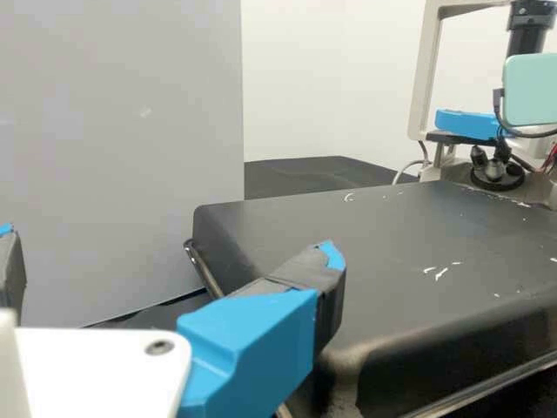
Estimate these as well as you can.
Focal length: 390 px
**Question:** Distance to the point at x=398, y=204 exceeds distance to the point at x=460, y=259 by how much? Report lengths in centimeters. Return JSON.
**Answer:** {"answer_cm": 12.9}

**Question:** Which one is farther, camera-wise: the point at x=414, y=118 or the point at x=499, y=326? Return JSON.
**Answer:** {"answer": "point at x=414, y=118"}

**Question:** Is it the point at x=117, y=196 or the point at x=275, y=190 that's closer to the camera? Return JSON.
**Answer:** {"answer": "point at x=117, y=196"}

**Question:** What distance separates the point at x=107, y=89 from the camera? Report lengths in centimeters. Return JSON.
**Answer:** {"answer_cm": 36.6}

